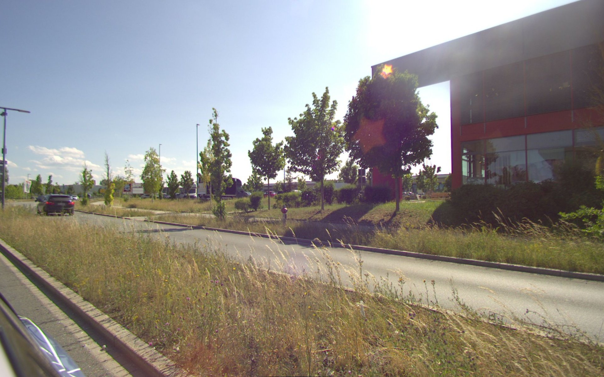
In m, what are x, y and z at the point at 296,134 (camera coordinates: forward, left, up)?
(20.67, 0.06, 3.41)

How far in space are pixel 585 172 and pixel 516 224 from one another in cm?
315

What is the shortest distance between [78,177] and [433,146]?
124 ft

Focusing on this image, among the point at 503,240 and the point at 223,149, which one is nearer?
the point at 503,240

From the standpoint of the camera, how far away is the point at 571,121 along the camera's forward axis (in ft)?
58.4

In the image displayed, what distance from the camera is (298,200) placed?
26.7m

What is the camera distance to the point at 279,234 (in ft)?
39.8

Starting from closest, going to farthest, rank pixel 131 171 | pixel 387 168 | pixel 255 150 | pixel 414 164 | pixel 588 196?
pixel 588 196 < pixel 414 164 < pixel 387 168 < pixel 255 150 < pixel 131 171

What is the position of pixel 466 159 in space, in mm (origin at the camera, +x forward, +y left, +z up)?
(26688, -14382, 2291)

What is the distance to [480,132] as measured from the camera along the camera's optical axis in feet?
69.1

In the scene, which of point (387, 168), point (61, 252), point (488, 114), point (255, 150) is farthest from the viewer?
point (255, 150)

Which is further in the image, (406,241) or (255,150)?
(255,150)

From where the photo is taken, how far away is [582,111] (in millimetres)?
17629

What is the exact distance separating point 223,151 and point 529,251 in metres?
13.6

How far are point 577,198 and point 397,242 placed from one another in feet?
28.1

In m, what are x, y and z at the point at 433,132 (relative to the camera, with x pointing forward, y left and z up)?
(17.16, -7.41, 2.92)

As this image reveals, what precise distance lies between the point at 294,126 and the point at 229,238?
1132cm

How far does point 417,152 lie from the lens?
15.6 metres

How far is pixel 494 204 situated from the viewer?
1290cm

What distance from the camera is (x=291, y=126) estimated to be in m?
21.5

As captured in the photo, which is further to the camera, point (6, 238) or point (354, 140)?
point (354, 140)

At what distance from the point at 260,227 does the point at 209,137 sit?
615 centimetres

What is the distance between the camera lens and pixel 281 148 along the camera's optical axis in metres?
23.9
